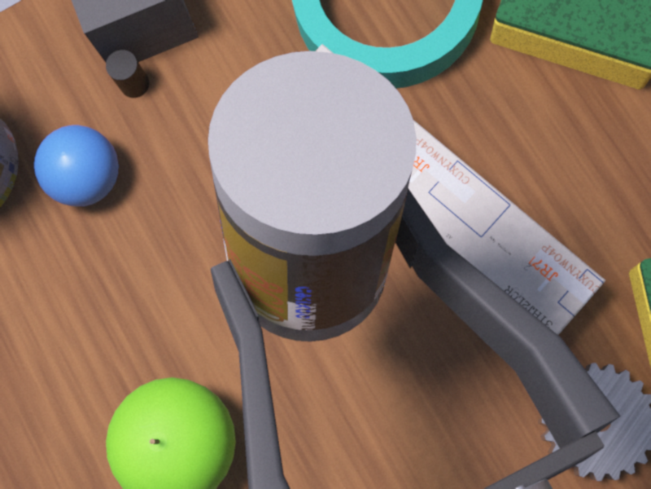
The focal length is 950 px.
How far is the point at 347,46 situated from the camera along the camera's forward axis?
506 millimetres

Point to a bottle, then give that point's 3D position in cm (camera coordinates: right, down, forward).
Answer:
[312, 188], at (-0.4, -1.6, 26.6)

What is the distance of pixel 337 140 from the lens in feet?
0.89

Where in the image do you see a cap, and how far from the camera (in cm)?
(127,73), 50.7 cm

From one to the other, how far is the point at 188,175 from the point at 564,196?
0.665 ft

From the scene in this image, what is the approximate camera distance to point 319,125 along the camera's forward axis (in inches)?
10.80

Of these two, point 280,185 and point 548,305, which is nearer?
point 280,185

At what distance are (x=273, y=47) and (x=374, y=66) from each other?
0.216ft

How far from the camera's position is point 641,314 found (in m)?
0.48

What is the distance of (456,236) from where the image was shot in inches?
18.51

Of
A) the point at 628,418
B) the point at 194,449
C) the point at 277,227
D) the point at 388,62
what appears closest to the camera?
the point at 277,227

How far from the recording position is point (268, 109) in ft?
0.91

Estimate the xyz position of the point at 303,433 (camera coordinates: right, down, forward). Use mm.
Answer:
(-11, 97, 489)

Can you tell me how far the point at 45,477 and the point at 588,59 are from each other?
0.36 metres

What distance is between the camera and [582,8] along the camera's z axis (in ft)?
1.61

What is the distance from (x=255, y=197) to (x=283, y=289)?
0.05 m

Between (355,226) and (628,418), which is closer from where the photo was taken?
(355,226)

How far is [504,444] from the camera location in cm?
48.1

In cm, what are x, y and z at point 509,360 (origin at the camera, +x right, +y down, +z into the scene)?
(6.3, 4.0, 33.0)
